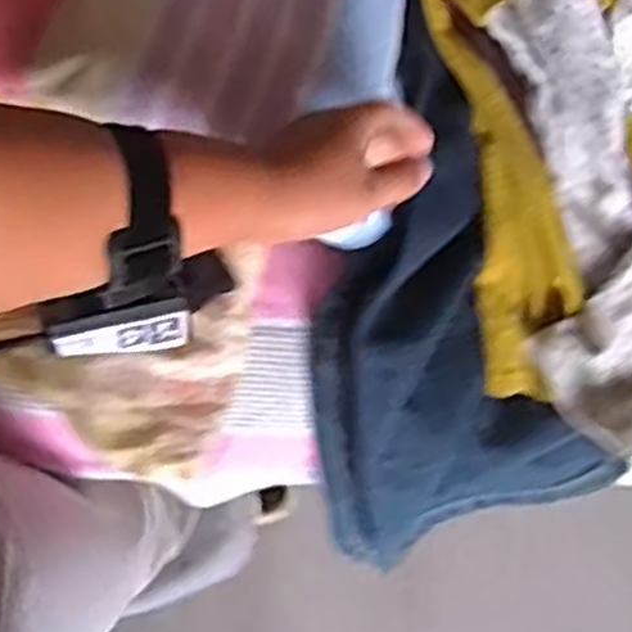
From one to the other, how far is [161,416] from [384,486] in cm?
15.7

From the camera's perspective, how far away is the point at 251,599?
1.23 metres

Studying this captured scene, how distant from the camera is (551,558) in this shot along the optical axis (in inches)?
48.73

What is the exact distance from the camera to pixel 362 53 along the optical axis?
525 mm

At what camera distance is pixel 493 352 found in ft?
2.02

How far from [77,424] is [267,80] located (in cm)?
25.1

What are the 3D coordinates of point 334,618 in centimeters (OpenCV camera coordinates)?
(1.4, 39.3, 125.3)

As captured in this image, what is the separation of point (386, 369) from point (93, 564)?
27.5 centimetres

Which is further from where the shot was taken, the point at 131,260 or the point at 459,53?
the point at 459,53

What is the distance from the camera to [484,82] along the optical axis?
59.3 centimetres

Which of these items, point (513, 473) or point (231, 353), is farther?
point (513, 473)

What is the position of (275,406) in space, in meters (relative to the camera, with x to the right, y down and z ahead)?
(-0.031, 0.061, 0.627)

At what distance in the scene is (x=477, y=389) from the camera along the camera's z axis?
1.991ft

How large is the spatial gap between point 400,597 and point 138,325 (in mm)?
952

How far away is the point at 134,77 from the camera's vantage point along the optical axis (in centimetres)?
47.2

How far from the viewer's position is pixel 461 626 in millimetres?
1254

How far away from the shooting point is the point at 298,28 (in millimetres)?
504

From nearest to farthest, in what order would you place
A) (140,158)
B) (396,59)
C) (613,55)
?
(140,158) < (396,59) < (613,55)

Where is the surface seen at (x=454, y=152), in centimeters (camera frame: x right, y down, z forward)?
(8.9, -11.0, 58.4)

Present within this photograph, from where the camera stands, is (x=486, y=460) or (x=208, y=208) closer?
(x=208, y=208)

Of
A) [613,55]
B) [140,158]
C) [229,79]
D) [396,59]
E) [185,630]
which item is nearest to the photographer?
[140,158]

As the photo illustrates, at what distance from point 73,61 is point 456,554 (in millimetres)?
961

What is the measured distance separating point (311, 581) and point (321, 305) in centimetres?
73.2
